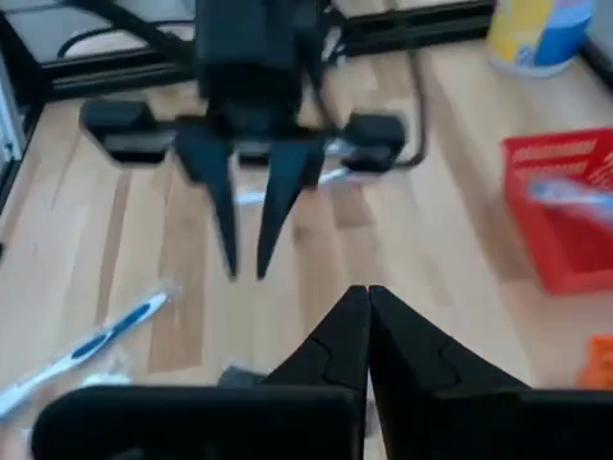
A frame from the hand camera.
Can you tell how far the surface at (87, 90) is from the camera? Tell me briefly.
Close to 57.5 centimetres.

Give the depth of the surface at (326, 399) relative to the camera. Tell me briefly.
Looks like 3.5 centimetres.

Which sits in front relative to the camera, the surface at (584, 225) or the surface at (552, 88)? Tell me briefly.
The surface at (584, 225), I think.

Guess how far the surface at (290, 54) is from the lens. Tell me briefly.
Close to 20.4 centimetres.

